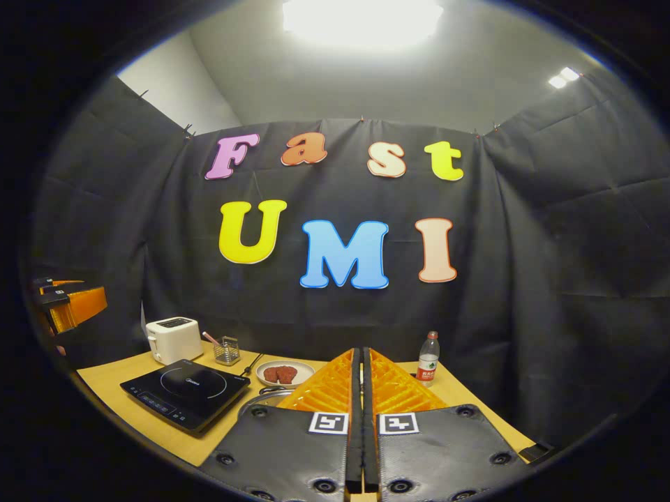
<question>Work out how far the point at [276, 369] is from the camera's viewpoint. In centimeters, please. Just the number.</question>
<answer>65.5</answer>
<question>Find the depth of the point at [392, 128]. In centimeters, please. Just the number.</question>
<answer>106.7</answer>
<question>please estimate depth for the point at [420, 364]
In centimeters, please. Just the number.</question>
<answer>58.7</answer>
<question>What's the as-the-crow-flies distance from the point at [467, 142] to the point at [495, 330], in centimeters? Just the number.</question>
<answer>118.2</answer>
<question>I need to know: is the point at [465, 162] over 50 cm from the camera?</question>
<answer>Yes</answer>
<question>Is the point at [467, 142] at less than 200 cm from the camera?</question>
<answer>Yes</answer>
